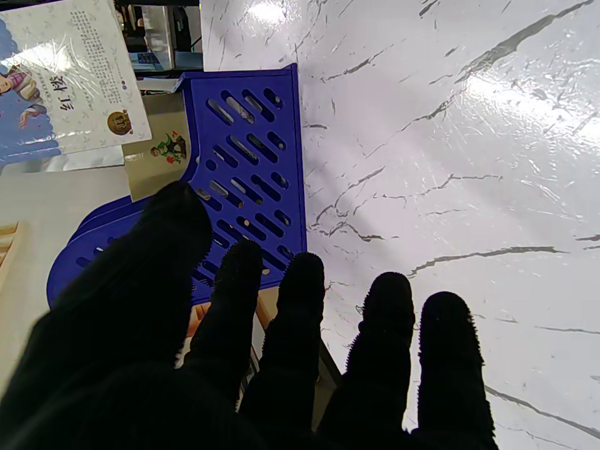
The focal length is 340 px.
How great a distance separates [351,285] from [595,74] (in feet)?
0.84

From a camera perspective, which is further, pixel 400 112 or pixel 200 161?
pixel 200 161

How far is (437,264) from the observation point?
0.25 metres

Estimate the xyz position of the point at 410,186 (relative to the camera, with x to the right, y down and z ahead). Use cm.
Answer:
(8.1, -2.8, 25.8)

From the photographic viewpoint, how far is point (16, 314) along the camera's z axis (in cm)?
61.6

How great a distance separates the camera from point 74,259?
0.35 m

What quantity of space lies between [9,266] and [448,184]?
0.90m

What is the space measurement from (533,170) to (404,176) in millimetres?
93

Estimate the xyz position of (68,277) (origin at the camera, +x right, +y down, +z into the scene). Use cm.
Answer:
(-24.8, 5.6, 34.6)

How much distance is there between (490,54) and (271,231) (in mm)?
293

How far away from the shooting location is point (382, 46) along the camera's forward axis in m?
0.26

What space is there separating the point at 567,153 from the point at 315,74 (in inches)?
10.05

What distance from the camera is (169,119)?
46.4 centimetres

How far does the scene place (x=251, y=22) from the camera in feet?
1.63

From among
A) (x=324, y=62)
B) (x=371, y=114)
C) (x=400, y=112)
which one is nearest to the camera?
(x=400, y=112)

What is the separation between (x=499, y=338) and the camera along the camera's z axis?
8.25 inches

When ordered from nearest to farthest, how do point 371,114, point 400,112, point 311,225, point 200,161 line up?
point 400,112, point 371,114, point 200,161, point 311,225

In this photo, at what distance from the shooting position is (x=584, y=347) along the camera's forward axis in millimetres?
168

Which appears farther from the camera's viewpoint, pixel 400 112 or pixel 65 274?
pixel 65 274

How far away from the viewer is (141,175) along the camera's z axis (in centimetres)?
47.1

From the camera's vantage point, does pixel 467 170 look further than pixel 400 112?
No

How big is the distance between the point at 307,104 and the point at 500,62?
0.749 feet

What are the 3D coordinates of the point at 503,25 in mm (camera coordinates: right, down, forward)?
(101, -100, 180)
